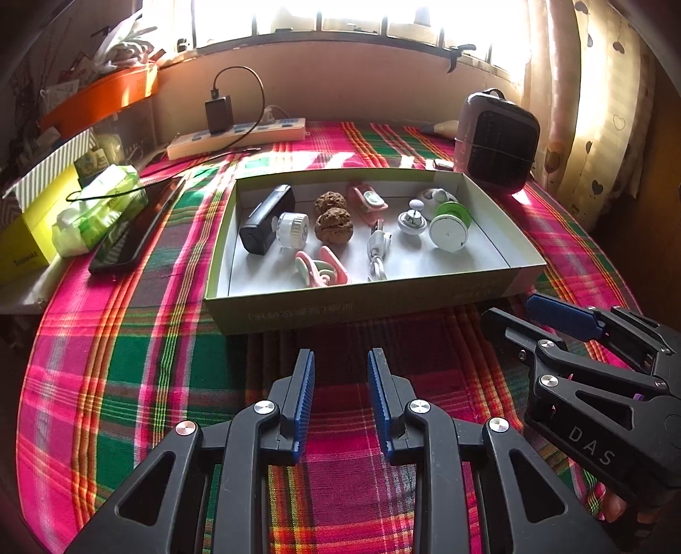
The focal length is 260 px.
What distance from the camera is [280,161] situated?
0.317 m

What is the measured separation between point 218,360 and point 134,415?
71mm

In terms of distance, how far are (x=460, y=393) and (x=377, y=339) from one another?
61 millimetres

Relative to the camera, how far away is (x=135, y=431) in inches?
4.09

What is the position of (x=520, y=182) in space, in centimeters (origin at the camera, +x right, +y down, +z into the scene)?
(24.8, -14.7, 27.5)

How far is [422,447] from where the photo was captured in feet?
0.209

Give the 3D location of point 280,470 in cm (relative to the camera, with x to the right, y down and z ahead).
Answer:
(-3.0, 8.9, 10.5)

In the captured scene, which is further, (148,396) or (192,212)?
(192,212)

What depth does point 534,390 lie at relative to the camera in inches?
2.57

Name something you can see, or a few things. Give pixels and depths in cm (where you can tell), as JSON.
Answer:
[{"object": "black block", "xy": [265, 219], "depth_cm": 18.5}, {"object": "green-and-white spool", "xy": [448, 226], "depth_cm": 19.3}, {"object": "white cable", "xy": [377, 255]}, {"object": "power strip", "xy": [273, 133], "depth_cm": 36.3}, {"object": "small heater", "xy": [495, 139], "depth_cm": 24.4}]

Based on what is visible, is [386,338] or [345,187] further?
[345,187]

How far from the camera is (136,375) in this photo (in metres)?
0.127

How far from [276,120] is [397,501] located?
0.534 m

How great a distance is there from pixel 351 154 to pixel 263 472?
1.252ft

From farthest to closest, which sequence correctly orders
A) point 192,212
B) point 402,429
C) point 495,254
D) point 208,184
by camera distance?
point 208,184 → point 192,212 → point 495,254 → point 402,429

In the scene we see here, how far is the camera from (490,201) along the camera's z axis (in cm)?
21.4

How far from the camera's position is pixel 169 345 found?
14.4 cm

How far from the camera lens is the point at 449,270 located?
7.73 inches
